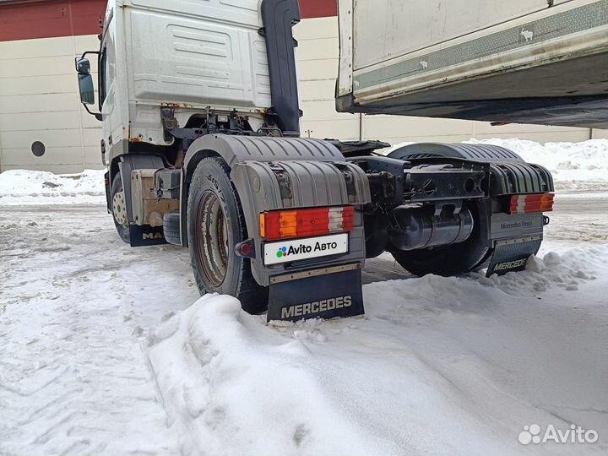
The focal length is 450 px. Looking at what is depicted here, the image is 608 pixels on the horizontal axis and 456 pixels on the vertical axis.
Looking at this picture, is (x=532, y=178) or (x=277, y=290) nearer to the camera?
(x=277, y=290)

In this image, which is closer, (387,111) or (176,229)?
(387,111)

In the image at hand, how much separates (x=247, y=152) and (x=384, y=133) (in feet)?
42.1

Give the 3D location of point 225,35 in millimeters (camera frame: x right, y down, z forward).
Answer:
(-862, -2129, 4977)

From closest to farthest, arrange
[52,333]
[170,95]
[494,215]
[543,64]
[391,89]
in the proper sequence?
[543,64]
[391,89]
[52,333]
[494,215]
[170,95]

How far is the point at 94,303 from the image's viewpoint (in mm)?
3357

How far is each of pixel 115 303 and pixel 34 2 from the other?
625 inches

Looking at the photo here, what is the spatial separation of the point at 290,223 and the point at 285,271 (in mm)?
277

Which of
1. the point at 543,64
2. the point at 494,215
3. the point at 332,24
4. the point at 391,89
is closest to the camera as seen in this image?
the point at 543,64

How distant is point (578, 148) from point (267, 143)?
1398cm

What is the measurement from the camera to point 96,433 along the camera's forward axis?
5.93ft

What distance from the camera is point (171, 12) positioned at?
4.74 meters

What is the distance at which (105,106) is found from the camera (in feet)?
18.9

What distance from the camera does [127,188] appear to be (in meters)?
4.89

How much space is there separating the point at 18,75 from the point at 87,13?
354cm

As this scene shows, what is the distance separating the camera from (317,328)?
2.60m

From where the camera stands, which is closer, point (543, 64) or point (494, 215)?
point (543, 64)

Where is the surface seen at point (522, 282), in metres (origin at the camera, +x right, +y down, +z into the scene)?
(1.75, 0.44, 3.62)

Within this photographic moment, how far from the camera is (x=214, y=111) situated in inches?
191

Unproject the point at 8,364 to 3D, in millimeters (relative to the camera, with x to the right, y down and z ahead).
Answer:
(-1554, 718, 2375)

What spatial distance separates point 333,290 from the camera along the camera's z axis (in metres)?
2.67

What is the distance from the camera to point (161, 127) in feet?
15.4

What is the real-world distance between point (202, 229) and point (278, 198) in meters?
1.17
